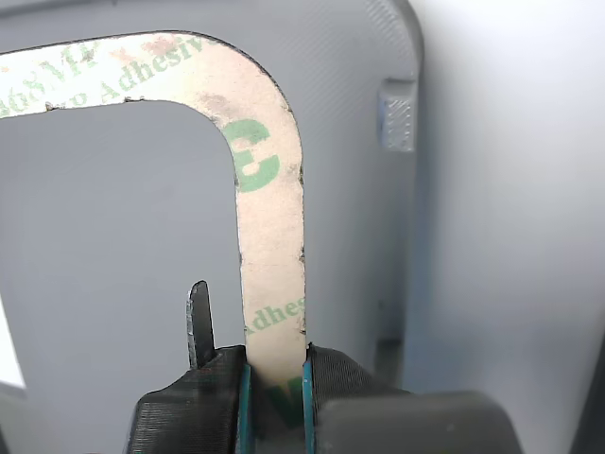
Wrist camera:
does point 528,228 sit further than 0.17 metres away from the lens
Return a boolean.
true

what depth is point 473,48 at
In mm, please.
The depth of point 473,48 is 193 millimetres.

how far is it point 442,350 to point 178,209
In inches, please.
Taking depth into account, point 442,350 and point 178,209 are 4.6 inches apart.

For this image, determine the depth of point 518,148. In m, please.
The distance from the camera to point 518,148 is 0.204 metres.

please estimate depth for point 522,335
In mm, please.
Looking through the camera, point 522,335 is about 232 millimetres away.

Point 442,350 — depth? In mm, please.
The distance between the lens and point 442,350 is 241 millimetres.

